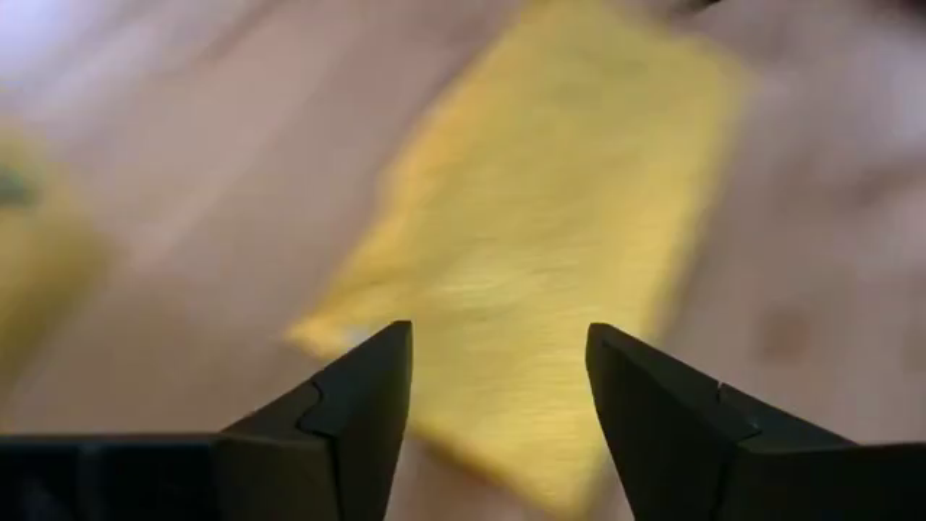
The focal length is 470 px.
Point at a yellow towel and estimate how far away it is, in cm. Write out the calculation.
Location: (528, 243)
Opposite edges: (405, 149), (671, 303)
Apparent size = sqrt((671 - 405)^2 + (303 - 149)^2) = 307 px
True size ≈ 16.6 cm
Distance = focal length * true size / apparent size = 470 * 16.6 / 307 = 25.4 cm
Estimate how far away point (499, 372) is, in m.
0.22
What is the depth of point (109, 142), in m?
0.21
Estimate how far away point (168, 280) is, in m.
0.20
